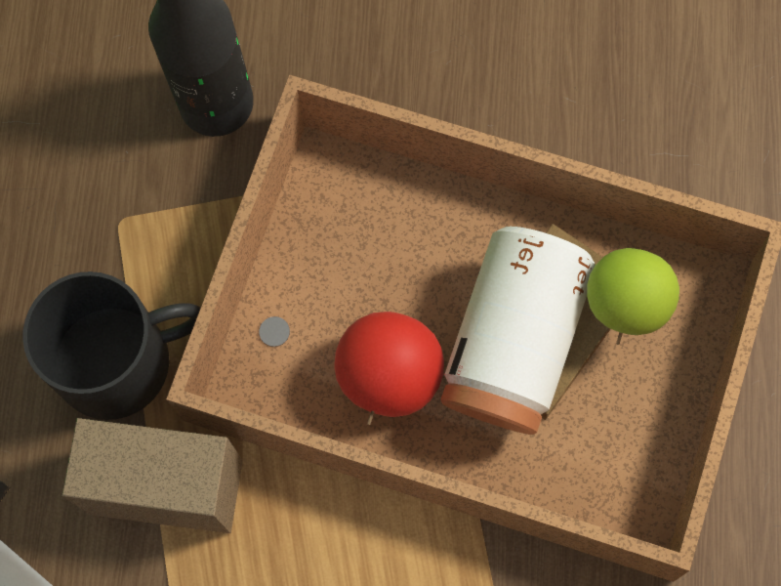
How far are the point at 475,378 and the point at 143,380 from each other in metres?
0.241

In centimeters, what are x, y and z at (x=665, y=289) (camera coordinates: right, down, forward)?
(19.0, -0.2, 108.9)

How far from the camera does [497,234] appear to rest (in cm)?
112.9

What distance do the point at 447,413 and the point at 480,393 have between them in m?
0.085

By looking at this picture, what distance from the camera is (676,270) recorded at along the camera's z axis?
3.942 ft

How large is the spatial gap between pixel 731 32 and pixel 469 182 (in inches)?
9.69

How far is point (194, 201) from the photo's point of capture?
123.2 cm

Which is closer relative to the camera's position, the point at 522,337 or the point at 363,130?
the point at 522,337

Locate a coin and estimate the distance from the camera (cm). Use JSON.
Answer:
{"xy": [274, 331], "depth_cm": 119.4}

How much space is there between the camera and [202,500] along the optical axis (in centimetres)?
107.2

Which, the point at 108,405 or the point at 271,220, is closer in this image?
the point at 108,405

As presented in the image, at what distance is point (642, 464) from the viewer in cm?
116.1

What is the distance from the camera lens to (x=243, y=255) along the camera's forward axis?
1167 millimetres

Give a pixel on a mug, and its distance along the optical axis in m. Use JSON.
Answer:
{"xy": [102, 344], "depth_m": 1.196}

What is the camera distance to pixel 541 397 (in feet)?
3.618

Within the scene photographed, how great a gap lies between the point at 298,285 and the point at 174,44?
214 mm

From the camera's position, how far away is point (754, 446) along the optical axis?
3.829ft

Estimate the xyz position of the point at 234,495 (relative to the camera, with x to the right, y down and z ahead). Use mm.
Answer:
(-114, 148, 1153)
